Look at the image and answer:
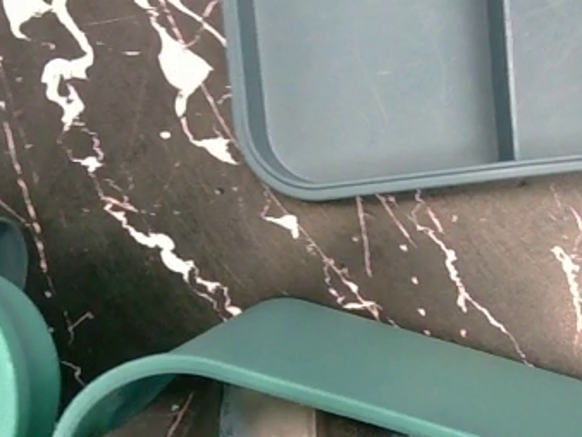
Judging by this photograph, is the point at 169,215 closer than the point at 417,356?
No

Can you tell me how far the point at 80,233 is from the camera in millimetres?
235

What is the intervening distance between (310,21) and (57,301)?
0.422 feet

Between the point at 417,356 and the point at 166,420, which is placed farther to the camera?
the point at 417,356

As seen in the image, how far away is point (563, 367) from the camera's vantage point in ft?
0.700

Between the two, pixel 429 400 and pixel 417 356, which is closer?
pixel 429 400

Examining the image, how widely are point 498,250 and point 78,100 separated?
0.488ft

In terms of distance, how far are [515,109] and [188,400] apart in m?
0.146

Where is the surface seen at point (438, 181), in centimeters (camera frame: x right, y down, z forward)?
(4.1, -1.0, 19.2)

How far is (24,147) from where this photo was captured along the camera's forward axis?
23.8 centimetres

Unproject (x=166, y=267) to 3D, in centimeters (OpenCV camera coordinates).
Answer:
(-4.3, 1.7, 23.1)

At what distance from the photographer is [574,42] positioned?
0.693 feet

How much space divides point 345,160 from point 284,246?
34mm

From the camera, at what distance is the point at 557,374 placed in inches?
8.17

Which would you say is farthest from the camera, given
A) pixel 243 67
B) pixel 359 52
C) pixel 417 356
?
pixel 359 52

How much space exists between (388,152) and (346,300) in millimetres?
49

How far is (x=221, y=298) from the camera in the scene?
0.228 meters

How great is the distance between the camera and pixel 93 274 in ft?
0.770

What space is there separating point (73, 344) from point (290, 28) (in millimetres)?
131

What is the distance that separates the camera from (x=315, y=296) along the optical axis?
0.735 feet

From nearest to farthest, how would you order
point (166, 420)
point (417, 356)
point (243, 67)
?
1. point (166, 420)
2. point (417, 356)
3. point (243, 67)

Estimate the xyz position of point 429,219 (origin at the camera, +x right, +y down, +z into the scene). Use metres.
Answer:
(0.044, 0.001, 0.219)

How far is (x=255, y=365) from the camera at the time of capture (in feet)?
0.373
